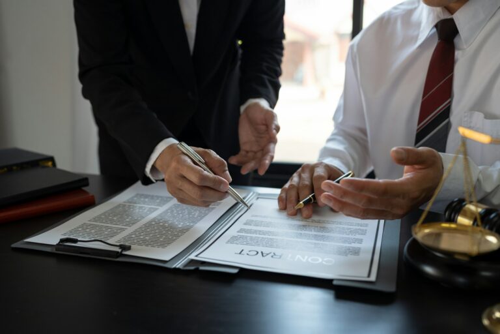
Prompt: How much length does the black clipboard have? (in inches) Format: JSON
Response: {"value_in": 16.9}

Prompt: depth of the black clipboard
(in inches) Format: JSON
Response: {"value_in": 32.4}

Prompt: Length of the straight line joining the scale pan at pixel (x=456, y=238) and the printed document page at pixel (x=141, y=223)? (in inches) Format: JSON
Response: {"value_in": 15.5}

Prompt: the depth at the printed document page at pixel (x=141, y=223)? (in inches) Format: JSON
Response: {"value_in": 37.3}

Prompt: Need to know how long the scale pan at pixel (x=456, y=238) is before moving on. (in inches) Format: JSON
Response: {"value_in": 3.7}

